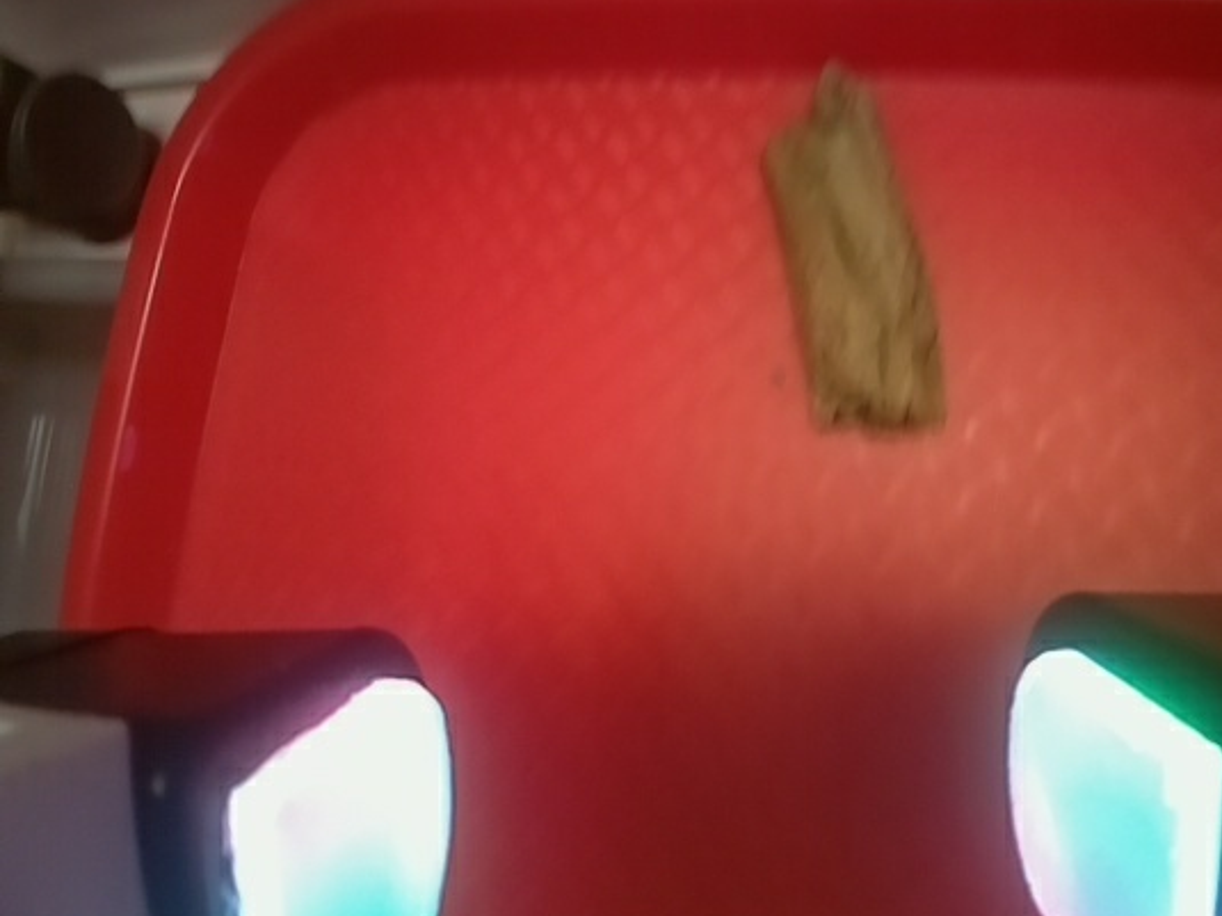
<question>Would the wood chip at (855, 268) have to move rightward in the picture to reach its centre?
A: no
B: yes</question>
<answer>A</answer>
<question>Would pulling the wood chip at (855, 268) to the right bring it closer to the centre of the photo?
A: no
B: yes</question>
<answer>A</answer>
